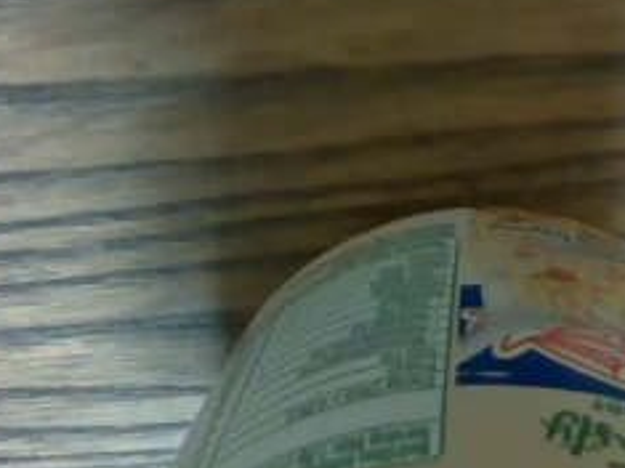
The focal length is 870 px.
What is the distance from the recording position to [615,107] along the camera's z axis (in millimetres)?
95

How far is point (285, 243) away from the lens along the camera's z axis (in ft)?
0.361

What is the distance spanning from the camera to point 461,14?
0.310ft

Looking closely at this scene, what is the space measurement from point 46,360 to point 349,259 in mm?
47

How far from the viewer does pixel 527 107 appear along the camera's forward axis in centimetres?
9.7

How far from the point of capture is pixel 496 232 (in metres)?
0.095

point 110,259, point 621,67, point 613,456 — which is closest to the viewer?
point 613,456

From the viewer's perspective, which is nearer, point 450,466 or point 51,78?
point 450,466

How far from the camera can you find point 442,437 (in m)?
0.064

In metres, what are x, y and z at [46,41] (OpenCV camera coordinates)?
(-0.029, -0.022, 0.106)

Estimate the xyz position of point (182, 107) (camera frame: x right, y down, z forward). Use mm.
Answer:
(-14, -15, 106)

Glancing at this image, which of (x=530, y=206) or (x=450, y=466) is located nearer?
(x=450, y=466)

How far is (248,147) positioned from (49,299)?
34mm

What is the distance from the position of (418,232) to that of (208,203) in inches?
1.07

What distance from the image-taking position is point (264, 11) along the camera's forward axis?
99 mm

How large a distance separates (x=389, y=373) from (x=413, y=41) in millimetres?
42

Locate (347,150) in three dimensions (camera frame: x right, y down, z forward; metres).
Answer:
(0.004, -0.010, 0.104)

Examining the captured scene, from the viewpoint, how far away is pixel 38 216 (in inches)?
4.53

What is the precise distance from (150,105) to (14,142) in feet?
0.057

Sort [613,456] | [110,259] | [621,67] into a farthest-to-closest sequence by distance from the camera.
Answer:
[110,259] > [621,67] > [613,456]

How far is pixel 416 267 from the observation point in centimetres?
8.8
